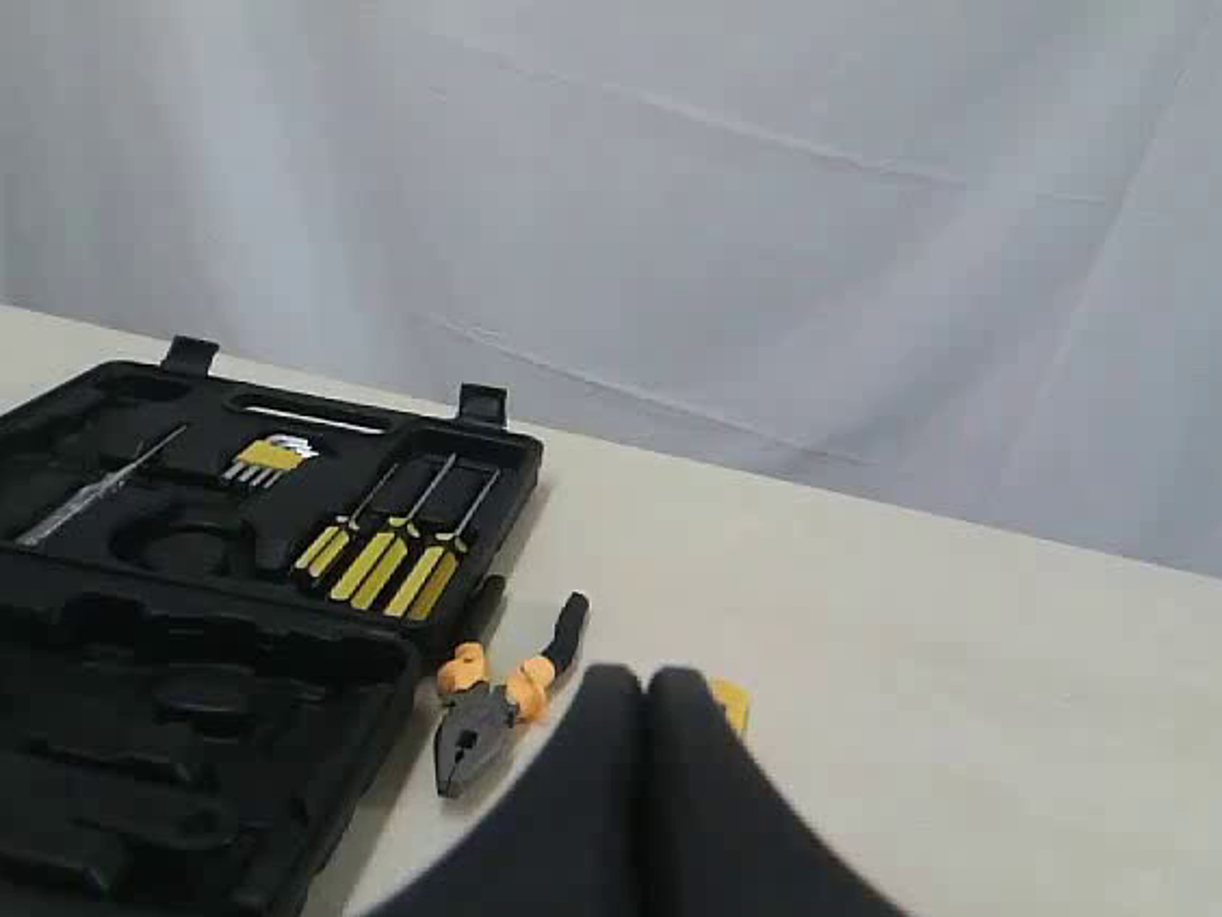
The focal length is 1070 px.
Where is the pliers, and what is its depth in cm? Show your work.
Position in the image: (482, 709)
Endpoints: (447, 663), (542, 709)
Apparent size = sqrt((542 - 447)^2 + (709 - 663)^2) = 106 px
Actual size ≈ 4.5 cm
Depth = focal length * actual size / apparent size = 1070 * 4.5 / 106 = 45.4 cm
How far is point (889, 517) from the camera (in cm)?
65.7
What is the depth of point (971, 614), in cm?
56.4
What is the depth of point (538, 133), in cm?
96.5
